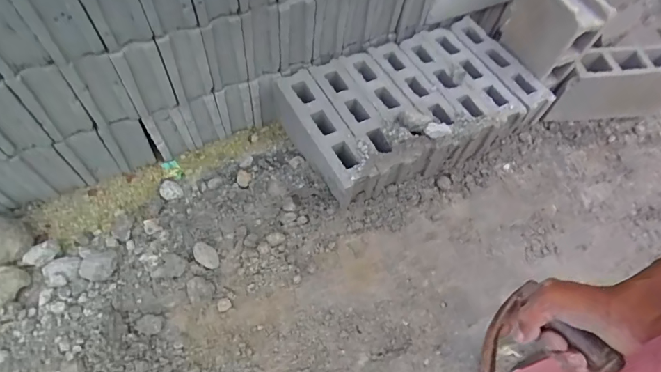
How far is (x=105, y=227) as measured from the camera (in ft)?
3.408

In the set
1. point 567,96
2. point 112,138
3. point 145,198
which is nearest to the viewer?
point 112,138

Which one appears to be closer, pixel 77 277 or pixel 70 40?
pixel 70 40

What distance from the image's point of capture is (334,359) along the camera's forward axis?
90.8 centimetres

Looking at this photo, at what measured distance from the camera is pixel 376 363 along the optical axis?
90.9 centimetres

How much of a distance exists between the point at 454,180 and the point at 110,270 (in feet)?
3.180

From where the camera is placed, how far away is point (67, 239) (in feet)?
3.430

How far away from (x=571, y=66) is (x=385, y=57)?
574 mm

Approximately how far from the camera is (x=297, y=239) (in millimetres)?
1039

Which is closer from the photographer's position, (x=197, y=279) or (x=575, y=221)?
(x=197, y=279)

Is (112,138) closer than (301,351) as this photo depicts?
No

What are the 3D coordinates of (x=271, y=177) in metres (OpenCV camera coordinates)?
(-0.173, -0.023, 1.138)

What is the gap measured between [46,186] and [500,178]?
4.270 ft

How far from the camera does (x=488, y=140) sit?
1196 millimetres

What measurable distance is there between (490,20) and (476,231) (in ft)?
2.790

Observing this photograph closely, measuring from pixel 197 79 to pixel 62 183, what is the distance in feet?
1.535

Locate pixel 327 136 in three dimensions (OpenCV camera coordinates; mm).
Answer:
(-8, -127, 1016)

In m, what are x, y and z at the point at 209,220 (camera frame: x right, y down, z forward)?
(-0.330, 0.094, 1.063)

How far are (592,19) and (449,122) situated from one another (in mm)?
471

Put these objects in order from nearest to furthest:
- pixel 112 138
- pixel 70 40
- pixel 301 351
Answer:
pixel 70 40 → pixel 301 351 → pixel 112 138

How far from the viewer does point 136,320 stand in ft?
3.003

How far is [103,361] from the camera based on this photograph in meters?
0.827

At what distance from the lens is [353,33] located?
3.821ft
